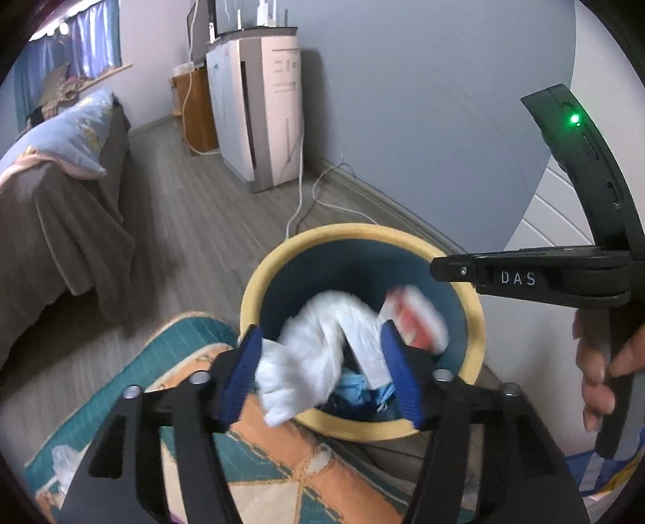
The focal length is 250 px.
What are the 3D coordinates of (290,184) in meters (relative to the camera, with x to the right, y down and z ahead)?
(-0.124, -0.314, 0.908)

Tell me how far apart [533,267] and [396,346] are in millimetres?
65

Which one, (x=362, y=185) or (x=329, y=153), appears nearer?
(x=362, y=185)

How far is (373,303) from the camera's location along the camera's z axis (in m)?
0.41

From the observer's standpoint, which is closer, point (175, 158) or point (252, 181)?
point (252, 181)

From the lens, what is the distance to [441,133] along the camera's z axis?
463 millimetres

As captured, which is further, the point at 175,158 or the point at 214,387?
the point at 175,158

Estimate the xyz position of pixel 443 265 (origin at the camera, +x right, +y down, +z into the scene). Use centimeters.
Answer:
(8.7, -0.1, 16.4)

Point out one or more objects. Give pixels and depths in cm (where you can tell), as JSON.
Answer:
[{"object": "crumpled white tissue wad", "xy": [306, 363]}, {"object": "white appliance", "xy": [262, 101], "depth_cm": 64.2}, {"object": "red-and-white wrapper", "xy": [415, 319]}, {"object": "brown cover", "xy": [61, 226]}]

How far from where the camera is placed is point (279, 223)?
29.38 inches

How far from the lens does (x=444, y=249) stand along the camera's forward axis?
61.3 centimetres

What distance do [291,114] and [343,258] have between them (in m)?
0.66

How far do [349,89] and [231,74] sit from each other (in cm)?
35.6

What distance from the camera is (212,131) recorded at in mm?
1135

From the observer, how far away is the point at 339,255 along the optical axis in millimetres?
336

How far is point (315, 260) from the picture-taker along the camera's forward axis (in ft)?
1.06

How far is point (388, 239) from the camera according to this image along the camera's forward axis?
0.32 meters

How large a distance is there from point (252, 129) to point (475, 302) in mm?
774
